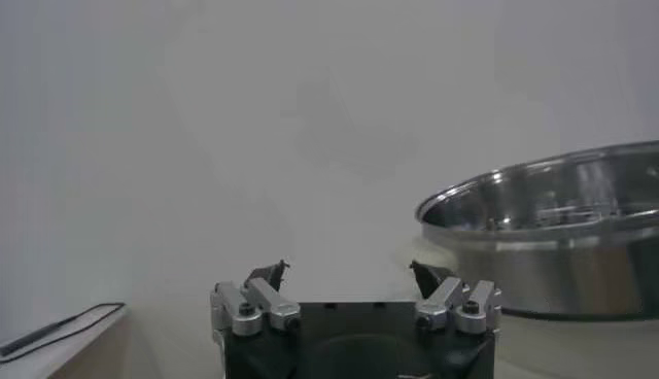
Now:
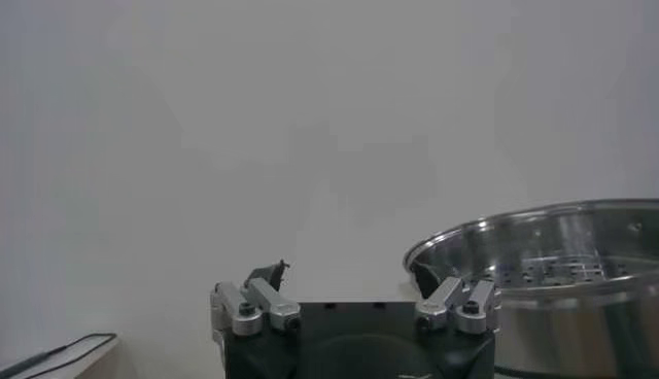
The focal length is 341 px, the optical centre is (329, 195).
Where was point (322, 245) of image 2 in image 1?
[329, 206]
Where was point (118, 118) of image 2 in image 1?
[107, 79]
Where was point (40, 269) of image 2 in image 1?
[40, 241]
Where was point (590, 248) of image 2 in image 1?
[609, 196]
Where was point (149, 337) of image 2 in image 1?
[158, 305]
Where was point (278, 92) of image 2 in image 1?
[276, 44]
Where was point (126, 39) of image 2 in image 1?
out of view
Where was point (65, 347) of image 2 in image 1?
[75, 317]
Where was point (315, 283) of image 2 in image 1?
[323, 245]
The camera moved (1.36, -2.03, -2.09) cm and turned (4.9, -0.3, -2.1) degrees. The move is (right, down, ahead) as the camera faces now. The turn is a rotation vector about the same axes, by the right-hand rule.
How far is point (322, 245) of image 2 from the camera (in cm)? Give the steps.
Same point in image 1: (329, 206)
Lens distortion: small
With the camera's turn undone = (329, 206) rotated by (-4.9, 0.3, 2.1) degrees = (330, 235)
Disparity in y = 235 − 245 = -10 px
Pixels from centre = 235 − 195 = 40 px
Depth = (focal length × move down − pixels from centre × move ahead) / disparity = (341 × (-2.03) − 40 × (-2.09)) / (-10) = (-692.23 − (-83.6)) / (-10) = -608.63 / (-10) = 60.9 cm
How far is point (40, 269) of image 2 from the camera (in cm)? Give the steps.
Same point in image 1: (40, 241)
Lens distortion: small
With the camera's turn undone = (40, 241) rotated by (-4.9, 0.3, 2.1) degrees = (37, 260)
Disparity in y = 260 − 269 = -9 px, too small to triangulate
Estimated depth ≈ 56.3 cm
